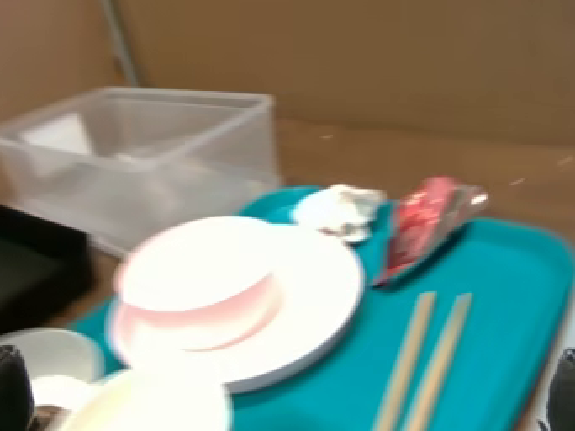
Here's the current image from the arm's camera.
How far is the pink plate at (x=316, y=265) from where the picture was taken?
42.1cm
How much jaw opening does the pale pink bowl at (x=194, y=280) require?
10.2cm
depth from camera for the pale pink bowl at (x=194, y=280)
37.8cm
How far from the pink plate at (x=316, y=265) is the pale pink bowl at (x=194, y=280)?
9.7cm
